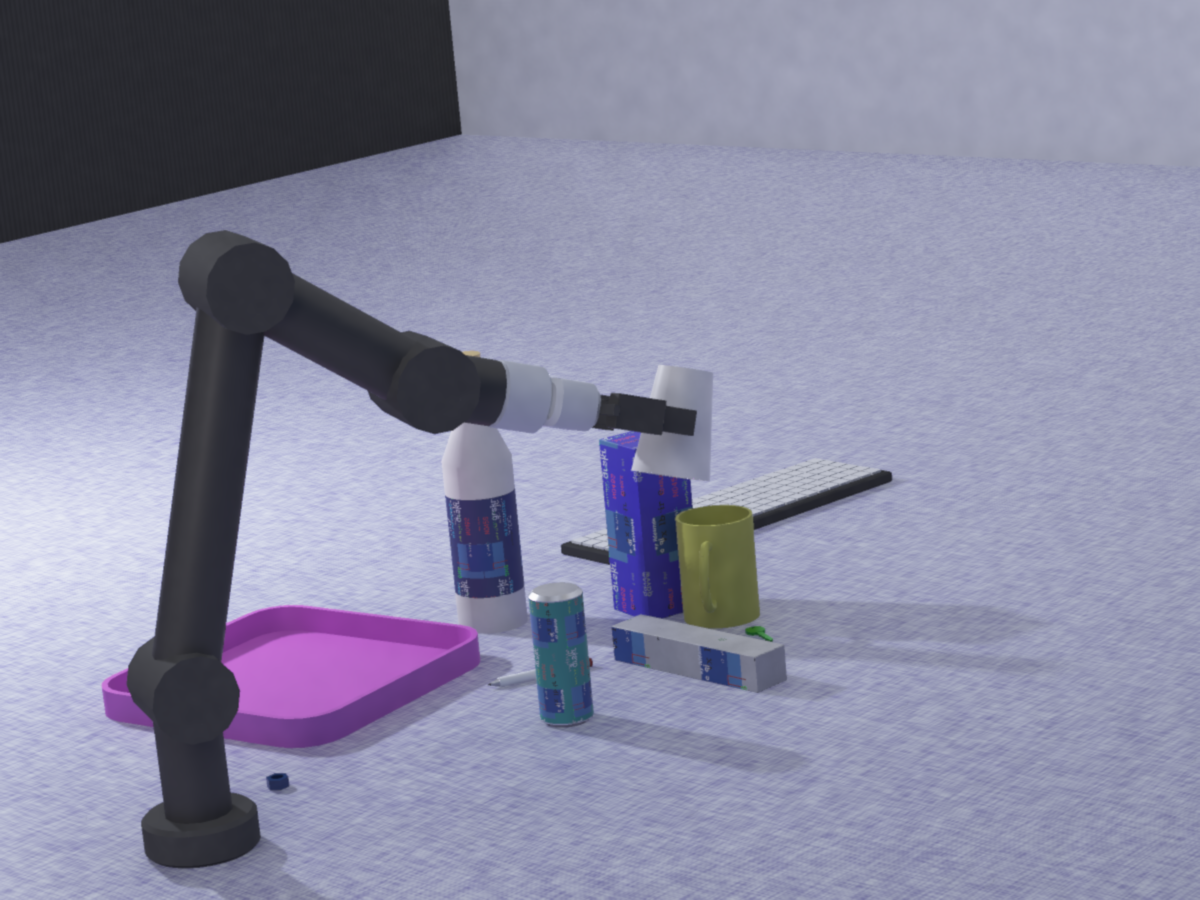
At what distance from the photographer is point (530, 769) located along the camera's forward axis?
2.787 metres

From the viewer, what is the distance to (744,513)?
3183mm

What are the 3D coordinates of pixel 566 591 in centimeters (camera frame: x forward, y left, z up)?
(287.0, 3.2, -13.7)

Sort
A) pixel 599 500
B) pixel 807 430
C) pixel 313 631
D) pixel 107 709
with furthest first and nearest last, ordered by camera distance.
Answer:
pixel 807 430 → pixel 599 500 → pixel 313 631 → pixel 107 709

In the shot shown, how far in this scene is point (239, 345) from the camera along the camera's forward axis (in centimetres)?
255.8

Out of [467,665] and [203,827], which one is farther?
[467,665]

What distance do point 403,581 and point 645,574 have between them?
14.54 inches

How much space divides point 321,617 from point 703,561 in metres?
0.440

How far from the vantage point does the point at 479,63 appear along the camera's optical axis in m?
6.863

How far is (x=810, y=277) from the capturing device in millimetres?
4945

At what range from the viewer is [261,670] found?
123.62 inches

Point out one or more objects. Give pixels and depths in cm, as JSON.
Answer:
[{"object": "box", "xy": [642, 531], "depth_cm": 316.9}, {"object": "nut", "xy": [277, 781], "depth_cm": 278.9}]

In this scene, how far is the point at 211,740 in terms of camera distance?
262.0 cm

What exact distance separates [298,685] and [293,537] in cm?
59.1

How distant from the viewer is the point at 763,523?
11.521 ft

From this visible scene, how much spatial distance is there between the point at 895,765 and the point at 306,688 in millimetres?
675

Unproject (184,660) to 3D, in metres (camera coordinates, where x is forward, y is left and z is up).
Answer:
(2.579, 0.360, -0.183)

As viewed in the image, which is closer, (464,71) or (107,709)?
(107,709)
